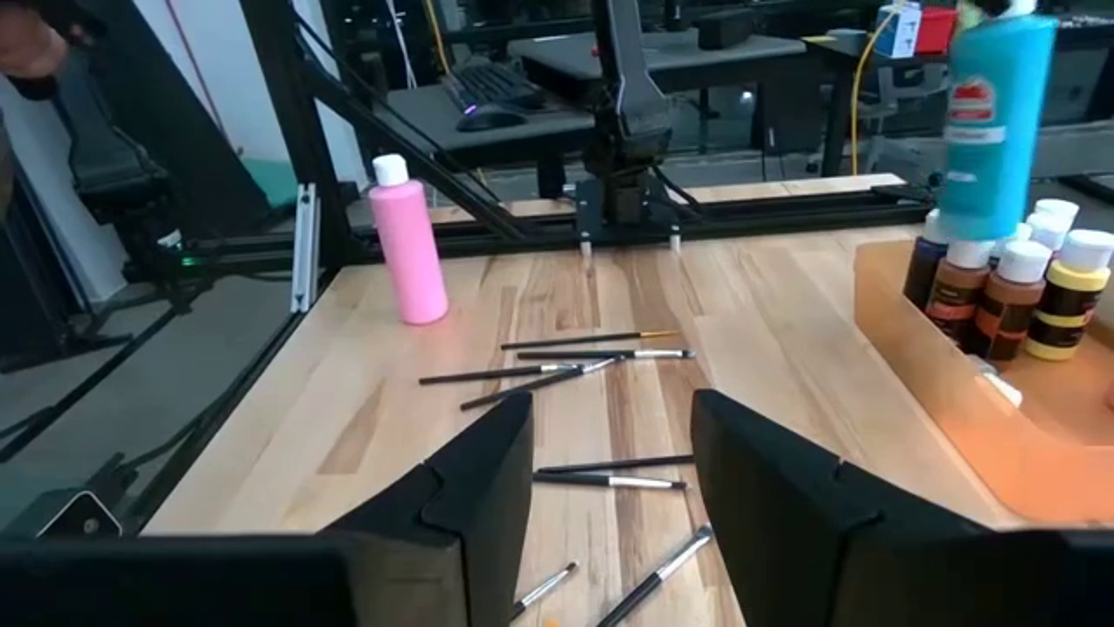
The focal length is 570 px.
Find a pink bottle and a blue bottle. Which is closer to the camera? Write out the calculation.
Pink bottle: pixel (401, 209), depth ≈ 50.7 cm
Blue bottle: pixel (1003, 49), depth ≈ 33.0 cm
Depths: 33.0 < 50.7
Answer: blue bottle
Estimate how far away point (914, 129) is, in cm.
334.1
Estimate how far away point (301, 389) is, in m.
0.491
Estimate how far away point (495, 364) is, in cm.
49.9
